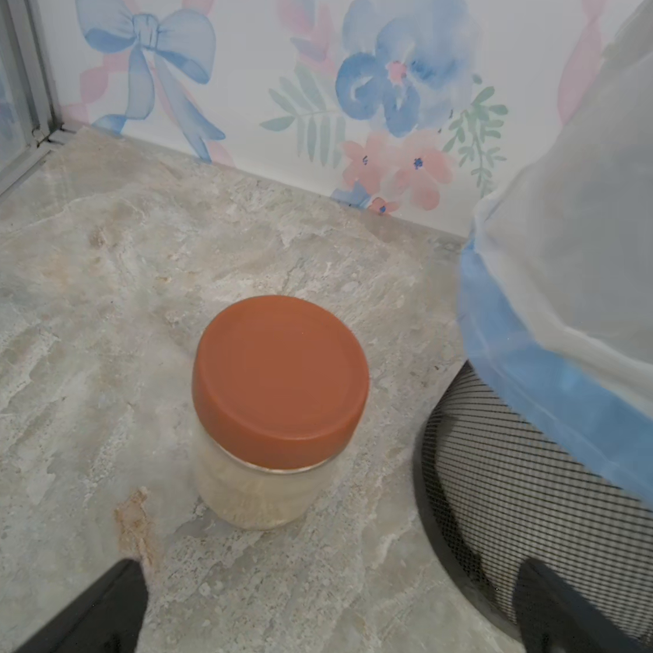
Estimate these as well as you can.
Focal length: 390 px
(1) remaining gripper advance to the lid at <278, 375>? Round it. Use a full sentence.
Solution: To be level with the lid at <278, 375>, the gripper must still advance 9 centimeters.
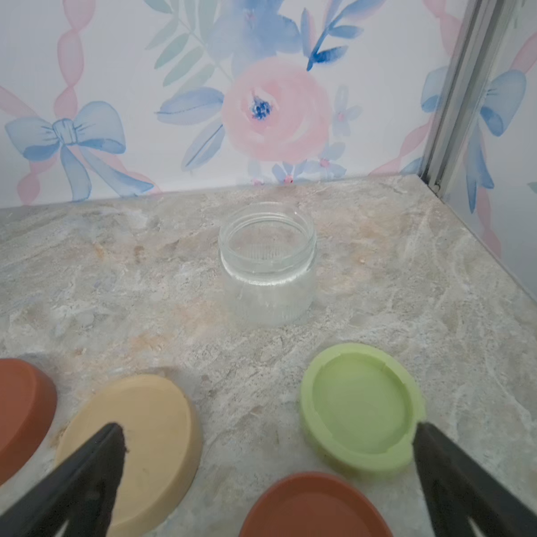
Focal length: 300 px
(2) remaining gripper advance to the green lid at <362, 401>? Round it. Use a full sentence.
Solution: To be level with the green lid at <362, 401>, the gripper must still advance 8 centimeters.
